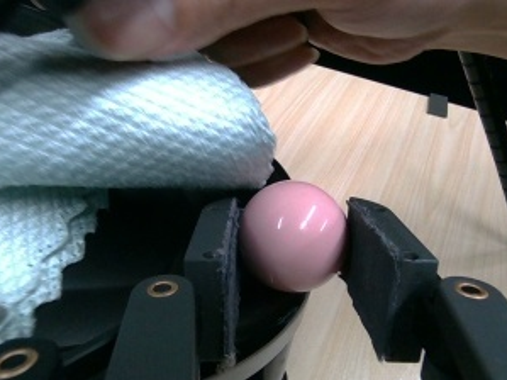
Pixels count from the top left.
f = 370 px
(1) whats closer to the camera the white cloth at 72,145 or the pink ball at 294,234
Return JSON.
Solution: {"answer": "white cloth"}
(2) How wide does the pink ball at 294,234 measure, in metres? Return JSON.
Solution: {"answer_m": 0.032}
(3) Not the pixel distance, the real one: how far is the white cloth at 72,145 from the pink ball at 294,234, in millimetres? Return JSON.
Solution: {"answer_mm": 62}
